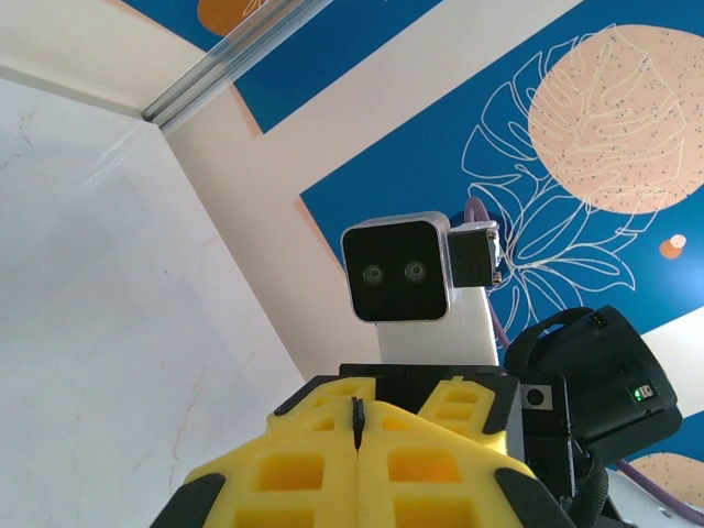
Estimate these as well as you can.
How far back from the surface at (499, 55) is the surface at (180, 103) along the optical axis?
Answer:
10 cm more distance.
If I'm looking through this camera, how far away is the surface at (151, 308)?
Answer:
Looks like 46 cm.
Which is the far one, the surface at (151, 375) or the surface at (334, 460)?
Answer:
Probably the surface at (151, 375).
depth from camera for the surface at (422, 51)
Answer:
Maybe 61 cm.
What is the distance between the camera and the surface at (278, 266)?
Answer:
It's about 70 cm away.
